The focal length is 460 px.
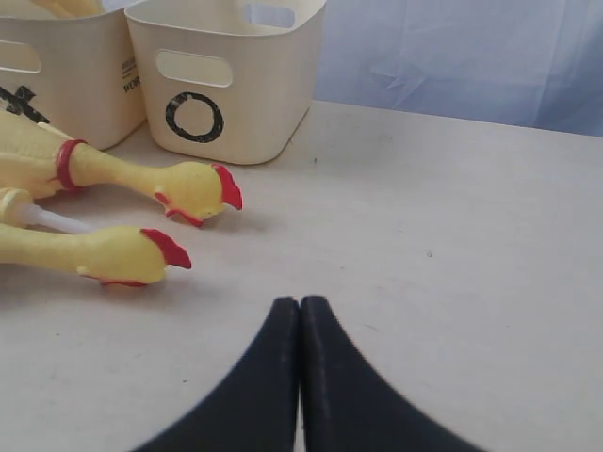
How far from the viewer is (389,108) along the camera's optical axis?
0.80m

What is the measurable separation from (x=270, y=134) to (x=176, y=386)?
28.3cm

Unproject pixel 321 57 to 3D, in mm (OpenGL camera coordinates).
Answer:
(35, 250, -783)

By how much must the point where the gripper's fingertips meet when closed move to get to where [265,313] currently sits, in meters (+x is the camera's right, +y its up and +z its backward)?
(-0.026, -0.048, -0.227)

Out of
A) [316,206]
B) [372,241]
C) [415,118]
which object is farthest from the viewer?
[415,118]

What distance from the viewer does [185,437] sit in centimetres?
6.2

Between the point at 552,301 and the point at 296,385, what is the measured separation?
353 mm

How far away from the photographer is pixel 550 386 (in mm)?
311

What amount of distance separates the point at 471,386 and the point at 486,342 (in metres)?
0.04

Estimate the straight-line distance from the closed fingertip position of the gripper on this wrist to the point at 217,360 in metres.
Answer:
0.21

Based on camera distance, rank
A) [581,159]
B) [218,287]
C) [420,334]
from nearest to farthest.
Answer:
1. [420,334]
2. [218,287]
3. [581,159]

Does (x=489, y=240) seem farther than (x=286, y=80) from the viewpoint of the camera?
No

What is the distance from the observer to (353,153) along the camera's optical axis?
0.56 metres

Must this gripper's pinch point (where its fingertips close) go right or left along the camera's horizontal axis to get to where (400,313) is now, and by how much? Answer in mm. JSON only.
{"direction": "right", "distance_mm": 77}

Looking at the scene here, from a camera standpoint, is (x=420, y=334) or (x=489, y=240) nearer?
(x=420, y=334)

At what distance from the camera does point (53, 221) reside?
0.38m

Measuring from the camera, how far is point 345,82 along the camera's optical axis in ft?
2.62

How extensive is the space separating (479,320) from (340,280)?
0.11m

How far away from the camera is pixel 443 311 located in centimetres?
36.0

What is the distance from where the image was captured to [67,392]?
0.947 feet

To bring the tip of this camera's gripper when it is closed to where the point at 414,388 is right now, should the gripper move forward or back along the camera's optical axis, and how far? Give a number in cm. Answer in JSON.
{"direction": "forward", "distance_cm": 18.4}

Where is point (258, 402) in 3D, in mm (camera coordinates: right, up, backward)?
(-6, -30, -71)

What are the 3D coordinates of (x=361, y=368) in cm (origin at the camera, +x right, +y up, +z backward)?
(1.1, -2.9, -8.2)

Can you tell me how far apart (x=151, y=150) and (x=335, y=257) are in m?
0.26

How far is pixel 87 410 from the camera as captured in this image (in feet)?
0.92

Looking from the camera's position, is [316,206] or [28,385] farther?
[316,206]
